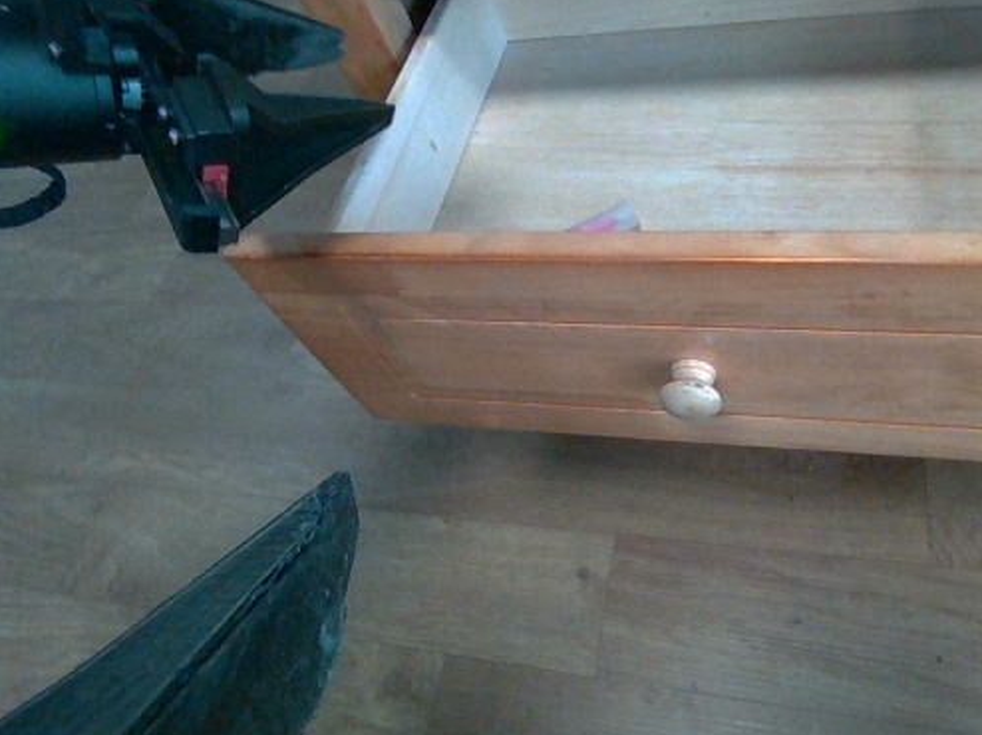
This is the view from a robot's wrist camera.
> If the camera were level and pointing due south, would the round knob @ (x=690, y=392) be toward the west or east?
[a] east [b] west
[b]
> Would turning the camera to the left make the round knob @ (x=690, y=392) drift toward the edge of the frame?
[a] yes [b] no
[a]
